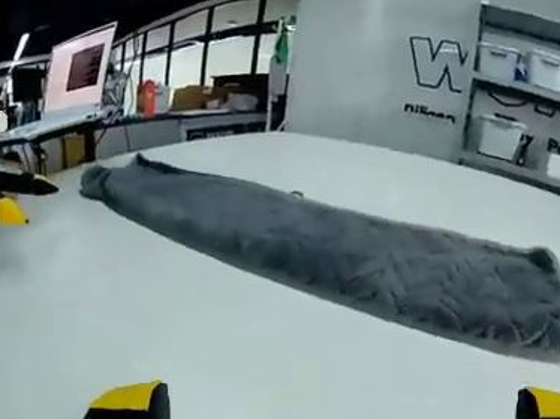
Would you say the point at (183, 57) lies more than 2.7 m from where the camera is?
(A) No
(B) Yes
B
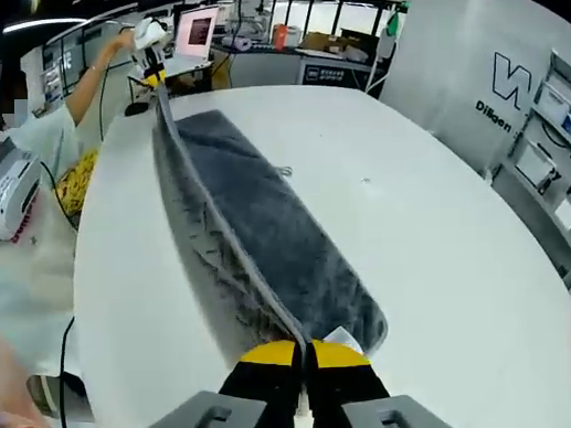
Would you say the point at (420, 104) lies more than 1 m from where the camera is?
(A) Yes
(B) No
A
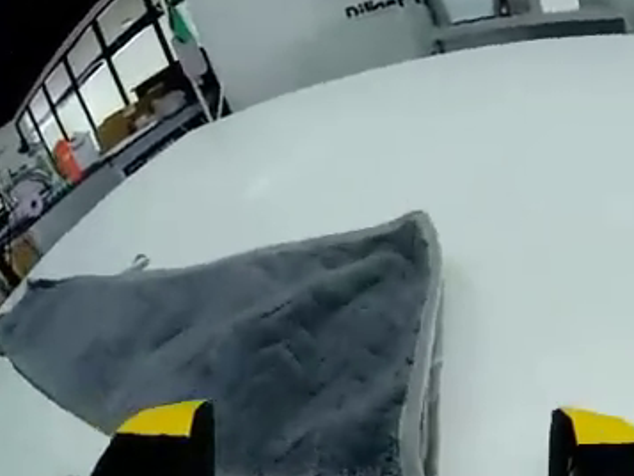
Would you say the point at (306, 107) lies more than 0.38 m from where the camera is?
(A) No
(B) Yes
B
